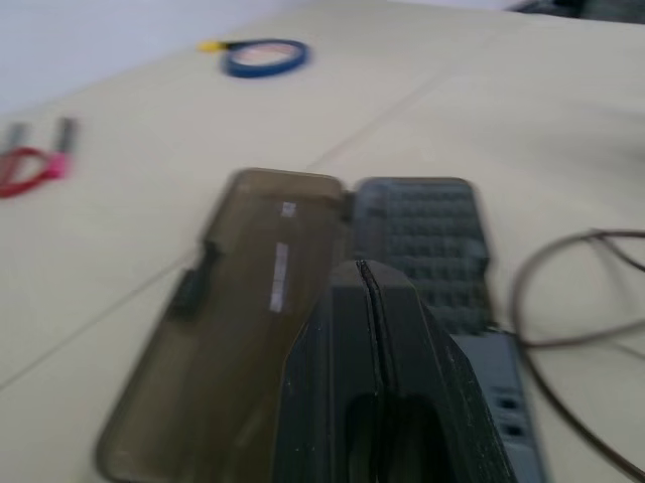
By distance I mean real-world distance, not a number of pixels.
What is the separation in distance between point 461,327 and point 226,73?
40.9cm

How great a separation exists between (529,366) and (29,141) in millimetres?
438

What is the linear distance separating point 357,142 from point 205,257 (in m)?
0.163

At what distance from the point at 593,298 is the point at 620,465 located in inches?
3.45

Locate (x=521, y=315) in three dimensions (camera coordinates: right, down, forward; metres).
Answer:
(0.103, 0.038, 0.206)

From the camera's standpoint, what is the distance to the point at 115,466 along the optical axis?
15.6cm

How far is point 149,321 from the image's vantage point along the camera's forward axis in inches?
8.30

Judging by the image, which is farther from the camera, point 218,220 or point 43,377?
point 218,220

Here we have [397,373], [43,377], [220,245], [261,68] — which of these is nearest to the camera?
[397,373]

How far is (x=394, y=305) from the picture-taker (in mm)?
71

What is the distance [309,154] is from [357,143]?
0.137ft

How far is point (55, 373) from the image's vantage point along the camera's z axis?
0.194 meters

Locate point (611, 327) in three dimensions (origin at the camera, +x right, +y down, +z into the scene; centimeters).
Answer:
(14.4, 4.3, 19.7)

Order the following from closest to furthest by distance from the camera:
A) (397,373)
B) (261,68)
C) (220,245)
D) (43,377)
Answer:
(397,373), (43,377), (220,245), (261,68)

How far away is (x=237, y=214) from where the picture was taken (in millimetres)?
259

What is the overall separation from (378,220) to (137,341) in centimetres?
14.0

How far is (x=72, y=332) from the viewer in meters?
0.211

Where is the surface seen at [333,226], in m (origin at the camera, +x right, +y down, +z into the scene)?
(0.006, -0.010, 0.248)

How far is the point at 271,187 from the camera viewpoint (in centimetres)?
27.9

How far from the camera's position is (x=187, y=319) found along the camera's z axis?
206 millimetres

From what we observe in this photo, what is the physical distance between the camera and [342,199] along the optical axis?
265 millimetres

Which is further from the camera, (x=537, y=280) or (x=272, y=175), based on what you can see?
(x=272, y=175)

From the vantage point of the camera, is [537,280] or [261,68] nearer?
[537,280]
